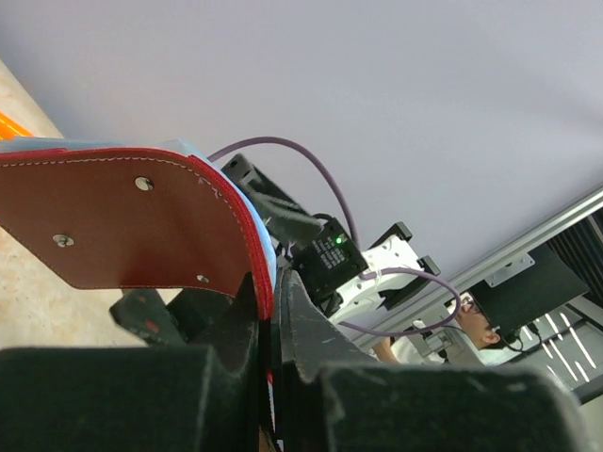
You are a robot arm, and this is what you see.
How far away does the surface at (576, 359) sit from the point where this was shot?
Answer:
428.1 centimetres
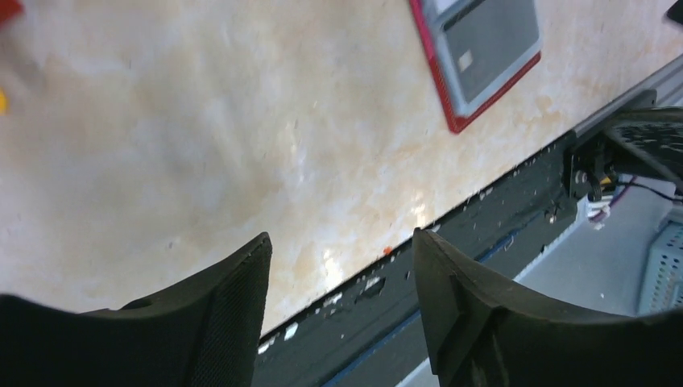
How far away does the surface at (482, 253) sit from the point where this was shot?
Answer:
30.9 centimetres
